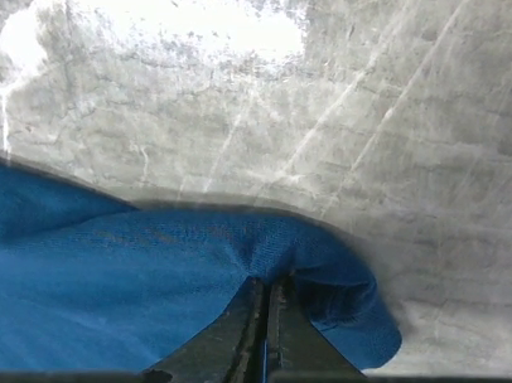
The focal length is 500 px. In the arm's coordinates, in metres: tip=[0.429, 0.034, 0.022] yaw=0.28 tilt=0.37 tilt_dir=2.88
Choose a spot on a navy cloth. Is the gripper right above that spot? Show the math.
Navy cloth: pixel (9, 267)
Going straight down, the gripper lands at: (278, 270)
Error right in the image ≈ -0.100 m
Error up in the image ≈ -0.017 m
Image right, in the arm's axes = (cos(yaw), sin(yaw)) = (cos(0.28), sin(0.28)) = (0.961, 0.276)
Image up, in the arm's axes = (-sin(yaw), cos(yaw)) = (-0.276, 0.961)
Move = error right * image right + error up * image up = -0.100 * (0.961, 0.276) + (-0.017) * (-0.276, 0.961) = (-0.091, -0.044) m
New position = tip + move = (0.429, 0.034) + (-0.091, -0.044) = (0.338, -0.010) m
Distance to move = sqrt((-0.091)^2 + (-0.044)^2) = 0.101 m
Lined up (within 0.02 m)? 0.101 >= 0.02, so no
